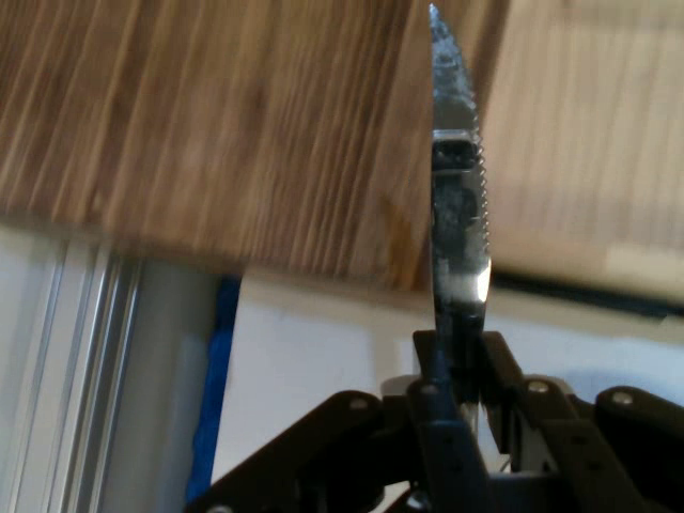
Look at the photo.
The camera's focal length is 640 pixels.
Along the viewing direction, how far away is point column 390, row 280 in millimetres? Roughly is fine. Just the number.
335
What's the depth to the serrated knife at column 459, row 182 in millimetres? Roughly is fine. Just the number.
168
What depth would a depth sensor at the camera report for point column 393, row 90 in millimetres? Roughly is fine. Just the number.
350
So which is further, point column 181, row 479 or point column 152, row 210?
point column 181, row 479
